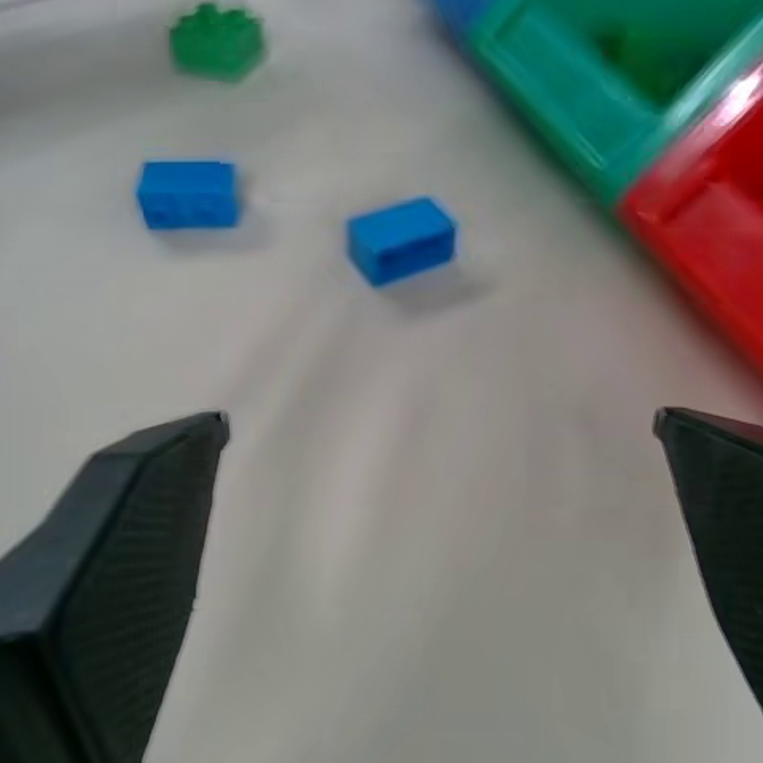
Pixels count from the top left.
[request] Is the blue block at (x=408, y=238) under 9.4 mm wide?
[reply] no
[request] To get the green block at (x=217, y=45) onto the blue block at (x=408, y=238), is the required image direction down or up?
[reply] down
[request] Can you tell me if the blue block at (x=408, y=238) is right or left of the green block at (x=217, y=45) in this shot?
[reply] right
